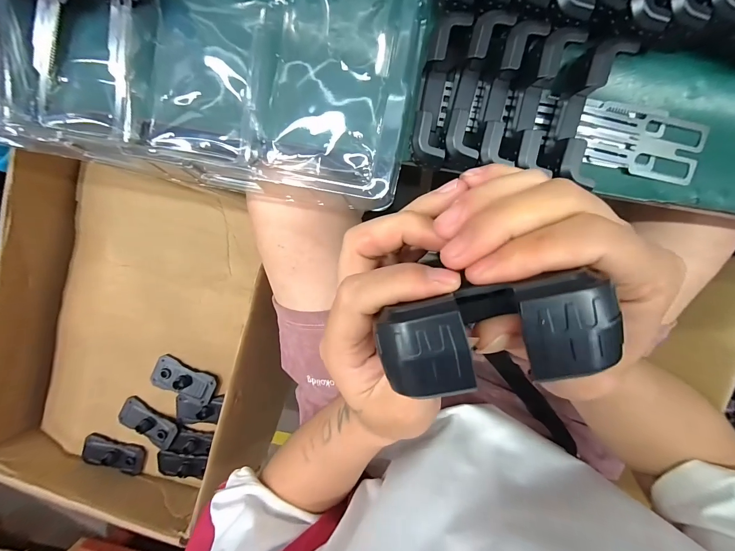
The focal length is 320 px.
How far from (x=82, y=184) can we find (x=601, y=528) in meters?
0.806

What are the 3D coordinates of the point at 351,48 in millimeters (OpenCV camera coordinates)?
(-12, -172, 243)

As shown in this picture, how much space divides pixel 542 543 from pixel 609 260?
238 millimetres

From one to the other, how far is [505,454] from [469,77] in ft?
1.087

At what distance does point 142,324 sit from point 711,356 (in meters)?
0.903

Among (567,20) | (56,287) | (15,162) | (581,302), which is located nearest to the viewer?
(581,302)

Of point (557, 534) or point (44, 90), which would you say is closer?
point (557, 534)

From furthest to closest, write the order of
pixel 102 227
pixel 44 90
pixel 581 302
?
pixel 102 227, pixel 44 90, pixel 581 302

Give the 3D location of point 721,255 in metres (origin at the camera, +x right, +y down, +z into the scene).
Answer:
(0.337, -0.019, 0.305)

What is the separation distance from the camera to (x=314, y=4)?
0.242 m

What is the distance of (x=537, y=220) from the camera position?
116 mm

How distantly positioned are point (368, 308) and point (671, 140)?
0.276m

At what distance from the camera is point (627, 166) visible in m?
0.241

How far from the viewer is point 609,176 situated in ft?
0.809

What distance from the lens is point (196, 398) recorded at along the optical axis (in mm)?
572

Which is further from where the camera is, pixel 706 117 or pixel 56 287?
pixel 56 287

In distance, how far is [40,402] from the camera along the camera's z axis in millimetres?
637

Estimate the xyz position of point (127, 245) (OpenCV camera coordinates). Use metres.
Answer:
(-0.411, -0.052, 0.550)

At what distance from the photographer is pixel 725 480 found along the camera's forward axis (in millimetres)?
213

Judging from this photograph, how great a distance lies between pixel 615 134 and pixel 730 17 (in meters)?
0.075

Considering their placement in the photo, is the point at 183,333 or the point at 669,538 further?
the point at 183,333

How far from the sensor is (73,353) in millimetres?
579

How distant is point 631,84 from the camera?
0.233 metres
